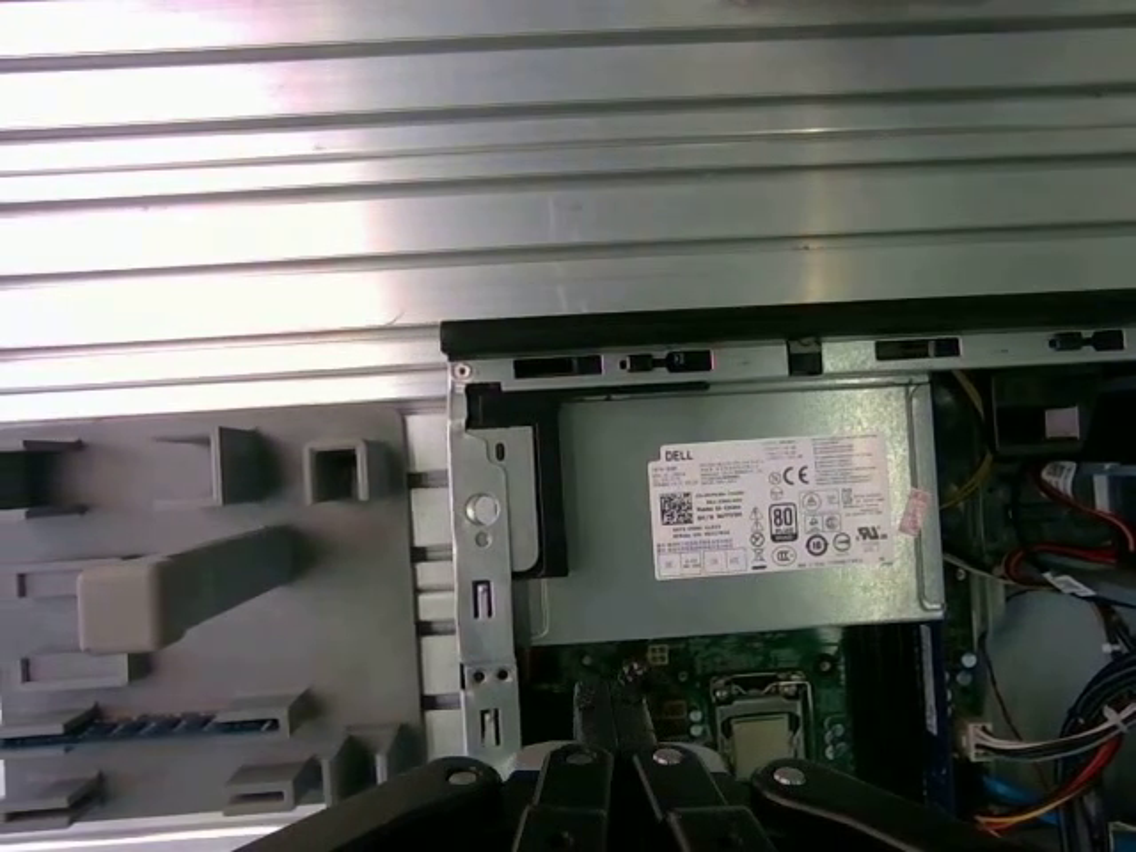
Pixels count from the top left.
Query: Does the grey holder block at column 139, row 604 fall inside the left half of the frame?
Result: Yes
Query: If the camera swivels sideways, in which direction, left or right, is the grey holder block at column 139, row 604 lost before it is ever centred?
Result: Right
